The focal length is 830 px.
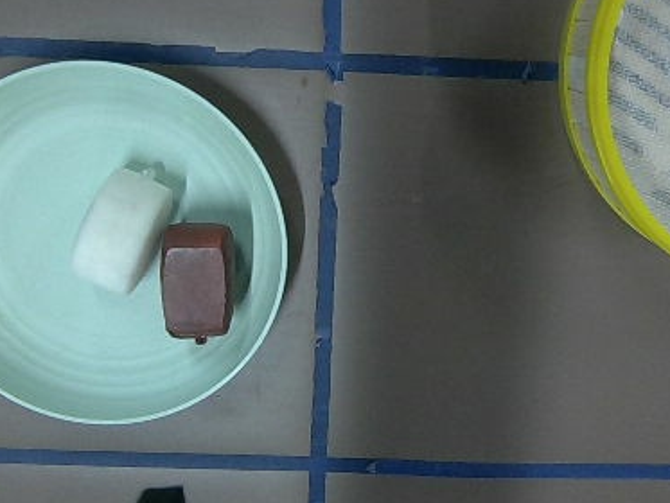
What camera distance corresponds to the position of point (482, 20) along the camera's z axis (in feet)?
1.43

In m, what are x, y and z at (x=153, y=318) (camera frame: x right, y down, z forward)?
(-0.102, 0.038, 0.480)

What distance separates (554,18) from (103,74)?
0.24 m

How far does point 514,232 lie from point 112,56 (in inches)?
9.49

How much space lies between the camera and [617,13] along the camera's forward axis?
37.4cm

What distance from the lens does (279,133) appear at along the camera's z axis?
0.46 metres

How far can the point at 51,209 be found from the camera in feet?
1.52

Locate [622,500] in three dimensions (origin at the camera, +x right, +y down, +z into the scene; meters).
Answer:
(0.177, 0.153, 0.514)

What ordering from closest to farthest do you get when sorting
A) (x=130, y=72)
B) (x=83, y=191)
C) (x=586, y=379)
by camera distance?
(x=130, y=72) → (x=83, y=191) → (x=586, y=379)

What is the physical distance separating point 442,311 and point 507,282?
4.1cm

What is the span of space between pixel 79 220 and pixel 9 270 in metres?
0.05

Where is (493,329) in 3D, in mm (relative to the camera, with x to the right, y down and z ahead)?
(92, 45, 485)

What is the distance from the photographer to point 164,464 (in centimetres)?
51.1

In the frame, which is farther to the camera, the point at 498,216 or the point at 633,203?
the point at 498,216

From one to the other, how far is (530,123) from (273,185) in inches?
5.76

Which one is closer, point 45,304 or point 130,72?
point 130,72

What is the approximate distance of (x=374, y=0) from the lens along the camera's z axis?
43.5cm

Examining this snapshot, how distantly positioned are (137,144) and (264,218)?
3.13 inches

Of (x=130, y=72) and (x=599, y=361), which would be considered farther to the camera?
(x=599, y=361)

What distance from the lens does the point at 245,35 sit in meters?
0.44

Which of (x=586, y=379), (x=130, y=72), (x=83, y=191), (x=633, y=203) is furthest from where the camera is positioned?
(x=586, y=379)

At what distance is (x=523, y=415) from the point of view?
500 millimetres

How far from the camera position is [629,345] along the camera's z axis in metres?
0.49
